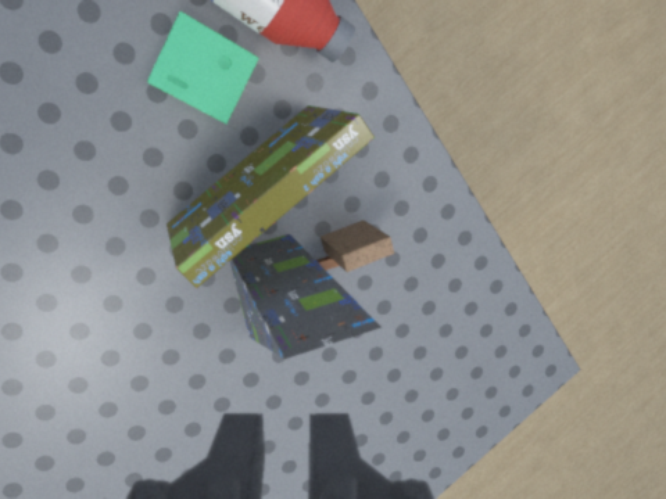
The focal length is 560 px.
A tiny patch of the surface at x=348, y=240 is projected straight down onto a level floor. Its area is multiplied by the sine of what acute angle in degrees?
0

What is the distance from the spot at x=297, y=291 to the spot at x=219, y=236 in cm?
6.1

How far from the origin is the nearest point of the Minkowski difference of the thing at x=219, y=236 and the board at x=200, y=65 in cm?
3.0

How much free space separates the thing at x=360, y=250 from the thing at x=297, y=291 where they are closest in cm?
2.5

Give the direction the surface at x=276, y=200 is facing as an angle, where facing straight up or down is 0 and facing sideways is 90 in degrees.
0

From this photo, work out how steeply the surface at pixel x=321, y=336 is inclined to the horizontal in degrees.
90

